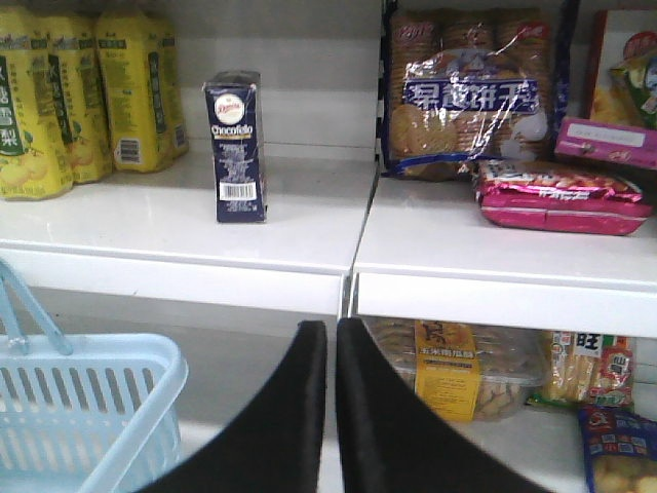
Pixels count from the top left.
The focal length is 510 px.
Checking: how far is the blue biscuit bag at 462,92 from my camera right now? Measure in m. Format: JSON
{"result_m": 0.544}
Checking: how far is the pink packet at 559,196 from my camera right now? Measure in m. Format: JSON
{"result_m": 0.398}
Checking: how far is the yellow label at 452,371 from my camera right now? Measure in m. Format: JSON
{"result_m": 0.592}
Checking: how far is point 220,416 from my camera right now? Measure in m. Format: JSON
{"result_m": 0.655}
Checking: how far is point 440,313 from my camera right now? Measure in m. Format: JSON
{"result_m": 0.336}
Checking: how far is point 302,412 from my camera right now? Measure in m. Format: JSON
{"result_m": 0.077}
